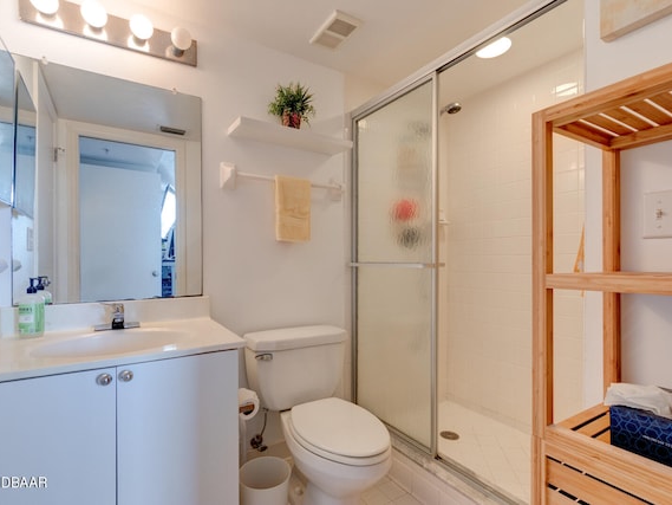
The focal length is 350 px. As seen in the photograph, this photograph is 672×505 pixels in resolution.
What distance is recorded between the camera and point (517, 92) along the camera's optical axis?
84.6 inches

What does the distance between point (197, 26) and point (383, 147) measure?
42.7 inches

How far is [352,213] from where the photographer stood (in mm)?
2138

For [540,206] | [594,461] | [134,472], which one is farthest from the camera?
[134,472]

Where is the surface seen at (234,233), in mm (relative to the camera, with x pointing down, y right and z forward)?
(-92, -499, 1733)

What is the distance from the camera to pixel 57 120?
1.39 metres

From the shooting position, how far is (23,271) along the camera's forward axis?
1.32 metres

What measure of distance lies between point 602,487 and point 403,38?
1.88 meters

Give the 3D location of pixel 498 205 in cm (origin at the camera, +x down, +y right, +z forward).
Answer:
(-30, 104, 228)

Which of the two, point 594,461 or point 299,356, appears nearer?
point 594,461

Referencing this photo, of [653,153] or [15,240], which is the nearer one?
[653,153]

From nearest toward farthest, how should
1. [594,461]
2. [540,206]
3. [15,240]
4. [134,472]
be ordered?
[594,461] → [540,206] → [134,472] → [15,240]

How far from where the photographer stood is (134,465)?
1021 millimetres

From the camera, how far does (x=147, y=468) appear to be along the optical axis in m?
1.04

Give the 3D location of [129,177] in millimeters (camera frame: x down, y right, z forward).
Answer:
(-318, -886, 1505)

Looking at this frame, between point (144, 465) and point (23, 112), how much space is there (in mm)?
1287

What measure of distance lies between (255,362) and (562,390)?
166 cm

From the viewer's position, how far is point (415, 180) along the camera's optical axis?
5.93ft

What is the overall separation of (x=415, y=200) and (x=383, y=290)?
53 centimetres

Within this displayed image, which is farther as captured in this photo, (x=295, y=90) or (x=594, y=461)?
(x=295, y=90)

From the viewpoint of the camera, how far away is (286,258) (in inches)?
73.8

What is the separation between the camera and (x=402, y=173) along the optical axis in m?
1.89

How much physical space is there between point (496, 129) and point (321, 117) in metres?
1.15
